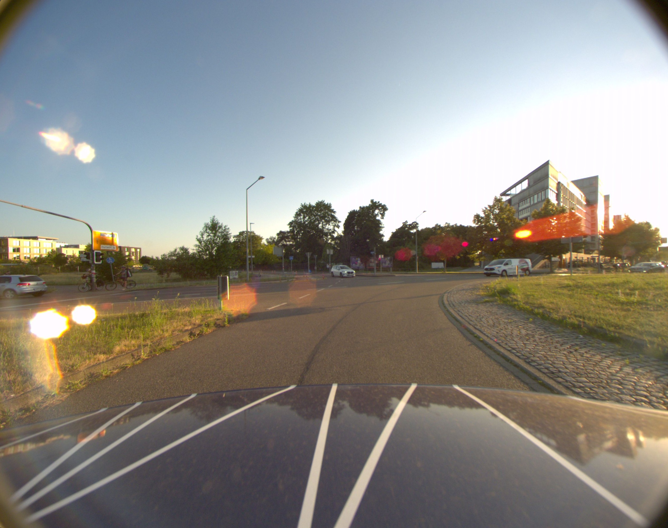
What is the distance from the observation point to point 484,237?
39842 mm

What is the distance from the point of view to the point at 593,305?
22.5ft

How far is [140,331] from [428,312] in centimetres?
798

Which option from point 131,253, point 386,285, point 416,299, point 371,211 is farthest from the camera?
point 371,211

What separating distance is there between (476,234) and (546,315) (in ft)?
134

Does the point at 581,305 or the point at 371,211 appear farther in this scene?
the point at 371,211

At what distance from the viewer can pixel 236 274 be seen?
30.9 meters

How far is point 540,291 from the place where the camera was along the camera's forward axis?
1018 centimetres

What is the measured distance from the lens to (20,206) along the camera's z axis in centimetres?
1379

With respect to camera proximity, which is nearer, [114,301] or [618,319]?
[618,319]

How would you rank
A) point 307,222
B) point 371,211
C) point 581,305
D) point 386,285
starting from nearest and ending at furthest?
point 581,305 → point 386,285 → point 371,211 → point 307,222

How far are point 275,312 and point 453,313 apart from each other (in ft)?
19.7

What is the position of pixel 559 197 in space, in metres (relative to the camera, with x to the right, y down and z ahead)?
(66.18, -20.33, 69.27)

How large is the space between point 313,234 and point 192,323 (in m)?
68.8

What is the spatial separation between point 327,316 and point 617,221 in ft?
255

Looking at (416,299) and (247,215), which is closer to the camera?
(416,299)

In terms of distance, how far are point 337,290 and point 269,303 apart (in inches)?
205

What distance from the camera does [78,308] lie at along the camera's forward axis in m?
10.5

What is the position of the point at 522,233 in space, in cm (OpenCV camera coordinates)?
(3089, -546, 3878)

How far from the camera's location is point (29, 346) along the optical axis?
4.49 meters

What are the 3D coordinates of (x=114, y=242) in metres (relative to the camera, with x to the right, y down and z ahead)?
(-18.08, -1.95, 19.21)

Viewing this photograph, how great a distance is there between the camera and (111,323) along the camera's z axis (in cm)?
641

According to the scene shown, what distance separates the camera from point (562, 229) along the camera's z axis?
125 feet
